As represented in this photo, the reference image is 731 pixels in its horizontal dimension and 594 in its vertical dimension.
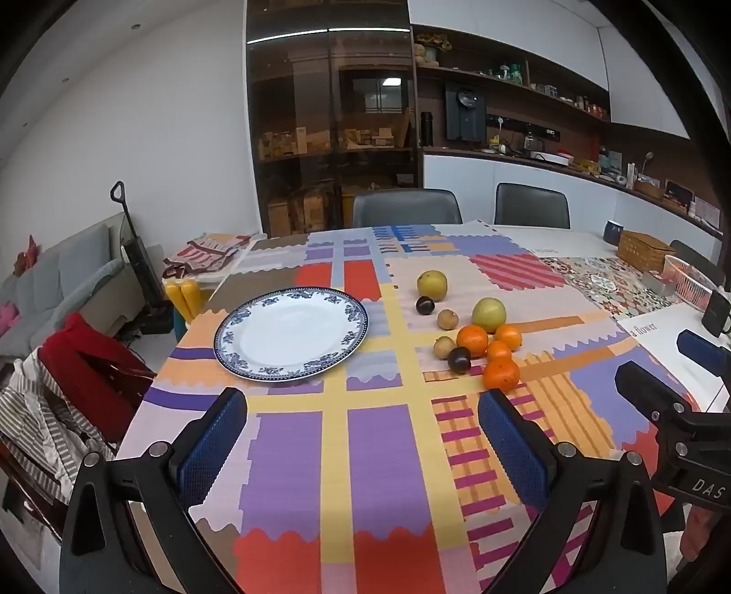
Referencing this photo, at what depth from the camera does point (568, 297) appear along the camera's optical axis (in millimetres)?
428

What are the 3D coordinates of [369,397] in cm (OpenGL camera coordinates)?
(0.8, -9.0, -28.3)

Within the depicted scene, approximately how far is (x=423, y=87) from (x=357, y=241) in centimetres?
136.2

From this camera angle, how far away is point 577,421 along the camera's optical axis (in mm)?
219

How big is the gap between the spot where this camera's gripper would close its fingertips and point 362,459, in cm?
13.2

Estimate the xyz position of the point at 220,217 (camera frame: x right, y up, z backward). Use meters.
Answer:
(-0.928, 0.612, -1.598)

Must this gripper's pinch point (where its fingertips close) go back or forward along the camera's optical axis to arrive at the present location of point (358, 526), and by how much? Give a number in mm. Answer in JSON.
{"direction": "forward", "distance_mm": 38}

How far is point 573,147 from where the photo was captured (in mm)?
1442

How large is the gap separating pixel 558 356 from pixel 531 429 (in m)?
0.313

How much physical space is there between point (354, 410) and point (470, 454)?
12.1 cm

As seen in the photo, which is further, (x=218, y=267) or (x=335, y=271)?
(x=218, y=267)

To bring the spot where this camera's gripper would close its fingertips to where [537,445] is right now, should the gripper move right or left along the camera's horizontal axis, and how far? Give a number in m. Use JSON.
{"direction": "right", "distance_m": 0.053}

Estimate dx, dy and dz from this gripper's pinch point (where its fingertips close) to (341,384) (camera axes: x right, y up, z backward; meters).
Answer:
(-0.023, -0.046, -0.169)

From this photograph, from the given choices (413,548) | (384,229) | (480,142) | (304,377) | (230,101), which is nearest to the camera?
(413,548)

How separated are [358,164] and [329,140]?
24.6 centimetres

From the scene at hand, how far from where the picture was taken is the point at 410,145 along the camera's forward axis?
1.231m

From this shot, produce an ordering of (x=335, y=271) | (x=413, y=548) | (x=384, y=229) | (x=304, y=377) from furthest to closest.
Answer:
1. (x=384, y=229)
2. (x=335, y=271)
3. (x=304, y=377)
4. (x=413, y=548)

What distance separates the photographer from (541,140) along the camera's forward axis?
1.333 meters

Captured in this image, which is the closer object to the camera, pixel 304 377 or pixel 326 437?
pixel 326 437

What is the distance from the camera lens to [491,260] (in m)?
0.582

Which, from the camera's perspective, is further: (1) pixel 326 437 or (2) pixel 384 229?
(2) pixel 384 229

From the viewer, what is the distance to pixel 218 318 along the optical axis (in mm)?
425

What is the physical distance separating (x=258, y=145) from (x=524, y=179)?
1411 mm

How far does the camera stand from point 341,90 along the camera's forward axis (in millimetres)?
1135

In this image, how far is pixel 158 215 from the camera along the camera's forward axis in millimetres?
1503

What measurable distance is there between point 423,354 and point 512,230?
68.4 cm

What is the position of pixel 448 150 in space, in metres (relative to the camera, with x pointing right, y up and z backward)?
(0.418, 0.774, -1.153)
